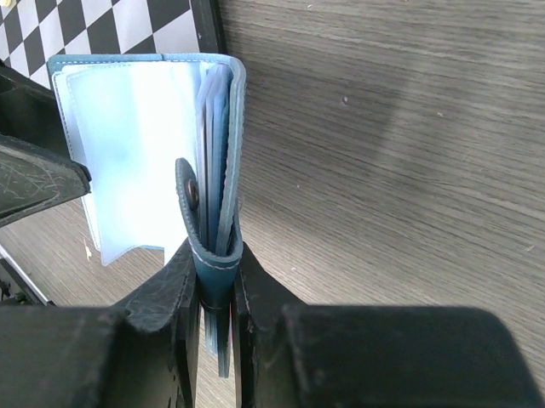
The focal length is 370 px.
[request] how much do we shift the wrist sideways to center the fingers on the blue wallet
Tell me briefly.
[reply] Probably 2.8 cm left.
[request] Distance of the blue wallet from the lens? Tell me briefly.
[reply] Approximately 15.9 cm.
